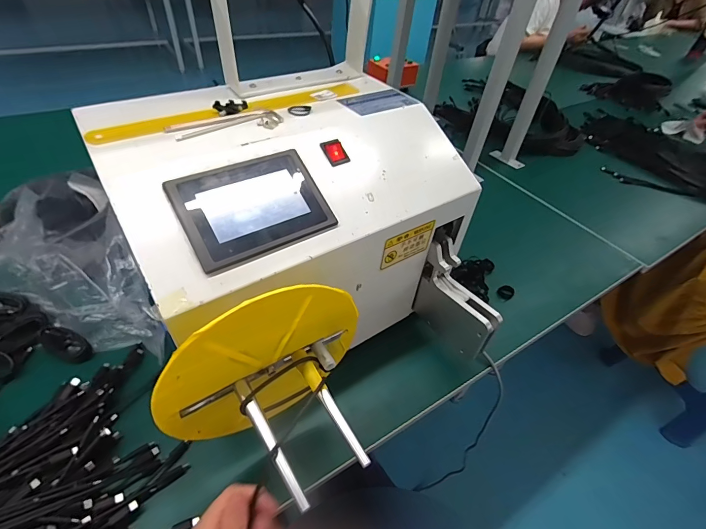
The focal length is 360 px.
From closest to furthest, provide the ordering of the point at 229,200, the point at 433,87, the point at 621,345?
the point at 229,200 < the point at 433,87 < the point at 621,345

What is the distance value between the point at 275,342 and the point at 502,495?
54.83 inches

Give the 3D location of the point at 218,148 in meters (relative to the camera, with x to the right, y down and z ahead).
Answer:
(-0.138, -0.119, 0.367)

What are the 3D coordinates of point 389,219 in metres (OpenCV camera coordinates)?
(0.040, -0.050, 0.397)

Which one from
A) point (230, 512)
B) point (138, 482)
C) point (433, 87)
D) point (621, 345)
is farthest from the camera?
point (621, 345)

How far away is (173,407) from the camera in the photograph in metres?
0.289

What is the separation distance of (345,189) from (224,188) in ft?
0.417

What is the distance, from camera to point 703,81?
1.569 metres

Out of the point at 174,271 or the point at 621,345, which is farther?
the point at 621,345

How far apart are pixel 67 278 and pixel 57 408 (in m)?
0.171

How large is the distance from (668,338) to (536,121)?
79.1 cm

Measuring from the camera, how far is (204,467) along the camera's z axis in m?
0.420

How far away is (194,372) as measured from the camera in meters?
0.281

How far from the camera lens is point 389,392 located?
50.4cm

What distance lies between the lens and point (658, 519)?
120.4 centimetres

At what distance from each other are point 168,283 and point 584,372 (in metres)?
1.501

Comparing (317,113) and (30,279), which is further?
(30,279)

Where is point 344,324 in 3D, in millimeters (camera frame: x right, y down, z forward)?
(-9, 63, 373)

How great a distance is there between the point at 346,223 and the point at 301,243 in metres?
0.055

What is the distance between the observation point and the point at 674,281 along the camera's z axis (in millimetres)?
1041

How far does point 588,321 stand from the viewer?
136.8cm

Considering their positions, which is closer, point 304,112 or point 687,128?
point 304,112

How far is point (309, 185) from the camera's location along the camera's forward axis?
37.9 centimetres
